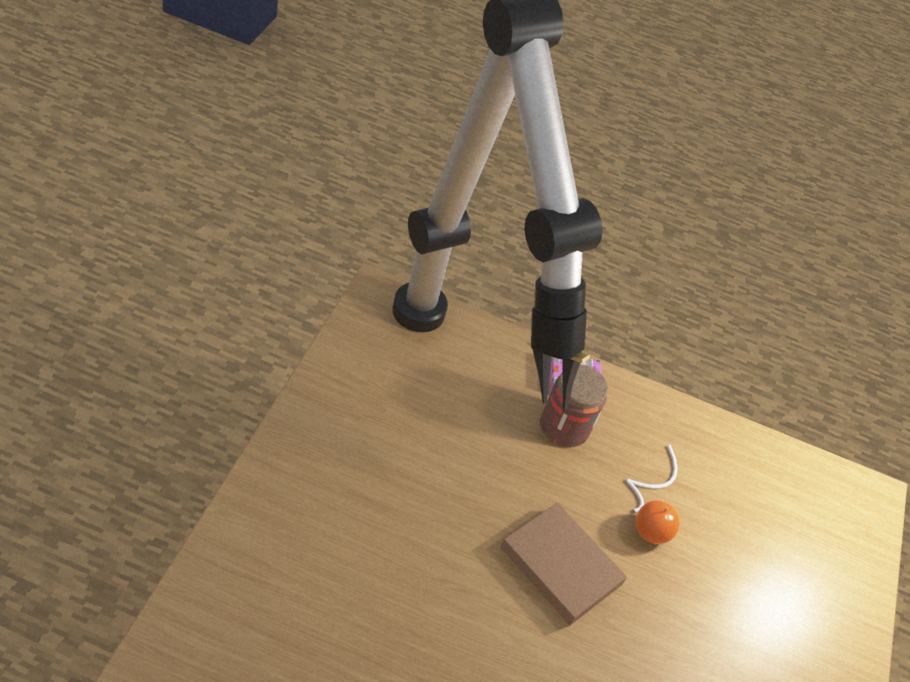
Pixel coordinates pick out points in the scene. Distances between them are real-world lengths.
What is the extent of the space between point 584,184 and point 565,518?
5.512ft

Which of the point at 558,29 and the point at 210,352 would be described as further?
the point at 210,352

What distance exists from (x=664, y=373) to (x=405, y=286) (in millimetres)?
1082

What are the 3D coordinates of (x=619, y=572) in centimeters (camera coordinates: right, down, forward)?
(23.0, 32.3, 151.3)

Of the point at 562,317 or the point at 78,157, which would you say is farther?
the point at 78,157

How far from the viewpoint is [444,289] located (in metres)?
2.71

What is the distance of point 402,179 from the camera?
2.94 meters

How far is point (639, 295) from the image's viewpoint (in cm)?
282.2

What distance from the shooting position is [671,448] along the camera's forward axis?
1.70m

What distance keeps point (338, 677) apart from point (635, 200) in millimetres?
1996

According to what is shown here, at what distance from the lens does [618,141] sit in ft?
10.59

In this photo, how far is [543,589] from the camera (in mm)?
1488

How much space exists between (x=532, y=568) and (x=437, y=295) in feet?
1.56

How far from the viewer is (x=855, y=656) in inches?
60.09

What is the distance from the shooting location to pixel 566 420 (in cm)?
161.6

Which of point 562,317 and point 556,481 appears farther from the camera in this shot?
point 556,481

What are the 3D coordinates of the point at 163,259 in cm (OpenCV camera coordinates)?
(-69.7, -19.5, 259.5)
